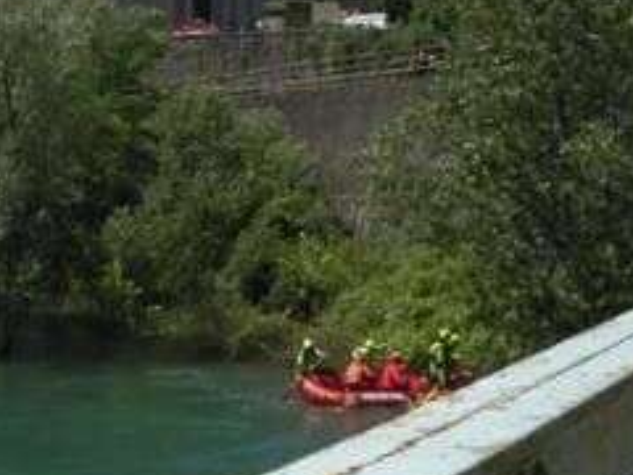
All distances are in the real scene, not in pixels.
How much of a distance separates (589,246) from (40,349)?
39.3 ft

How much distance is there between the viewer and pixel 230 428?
26.2m

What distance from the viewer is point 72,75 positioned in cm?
3580

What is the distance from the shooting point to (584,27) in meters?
26.8

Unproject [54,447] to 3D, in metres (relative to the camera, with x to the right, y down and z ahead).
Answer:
(-3.51, 2.81, 24.67)

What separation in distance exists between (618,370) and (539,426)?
32 cm

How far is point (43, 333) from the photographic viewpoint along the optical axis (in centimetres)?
3560

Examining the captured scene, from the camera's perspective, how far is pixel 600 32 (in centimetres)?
2675

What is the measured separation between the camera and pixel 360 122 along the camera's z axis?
4054 centimetres

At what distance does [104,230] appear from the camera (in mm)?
36328

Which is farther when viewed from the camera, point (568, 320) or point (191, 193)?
point (191, 193)

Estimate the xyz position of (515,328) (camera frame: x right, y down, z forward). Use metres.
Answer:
(2.93, 1.34, 27.07)

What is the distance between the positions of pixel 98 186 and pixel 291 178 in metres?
4.08

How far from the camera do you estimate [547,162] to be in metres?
26.7

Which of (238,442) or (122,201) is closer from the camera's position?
(238,442)

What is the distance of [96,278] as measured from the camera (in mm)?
36119

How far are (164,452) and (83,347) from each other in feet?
34.1

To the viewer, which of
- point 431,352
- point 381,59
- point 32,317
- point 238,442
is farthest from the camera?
point 381,59

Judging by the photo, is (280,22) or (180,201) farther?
(280,22)

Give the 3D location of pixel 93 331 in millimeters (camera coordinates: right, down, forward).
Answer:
(-4330, 1818, 35755)

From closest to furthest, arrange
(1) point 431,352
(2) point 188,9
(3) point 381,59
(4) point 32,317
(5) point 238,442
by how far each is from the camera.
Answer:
(5) point 238,442, (1) point 431,352, (4) point 32,317, (3) point 381,59, (2) point 188,9

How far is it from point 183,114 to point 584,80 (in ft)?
44.4

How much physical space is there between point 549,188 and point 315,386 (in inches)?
193
